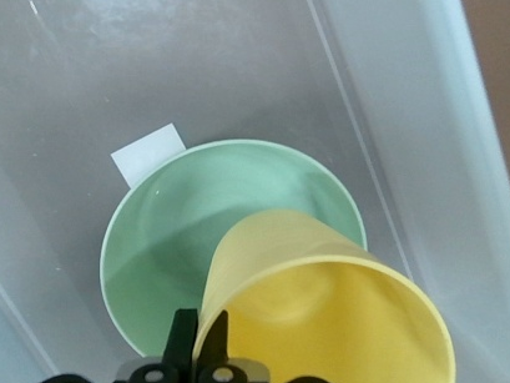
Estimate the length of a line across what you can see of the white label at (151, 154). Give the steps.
Physical size: about 3.5 cm
Edge pixels: (119, 172), (180, 140)
Apparent size = sqrt((180 - 119)^2 + (172 - 140)^2) = 69 px
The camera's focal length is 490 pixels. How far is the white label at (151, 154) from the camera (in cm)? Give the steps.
Distance from the camera = focal length * physical size / apparent size = 490 * 3.5 / 69 = 24.9 cm
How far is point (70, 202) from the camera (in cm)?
24.8
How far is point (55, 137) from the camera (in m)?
0.238
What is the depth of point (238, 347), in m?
0.204
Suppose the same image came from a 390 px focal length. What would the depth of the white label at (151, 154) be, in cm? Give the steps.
Distance from the camera = focal length * physical size / apparent size = 390 * 3.5 / 69 = 19.8 cm
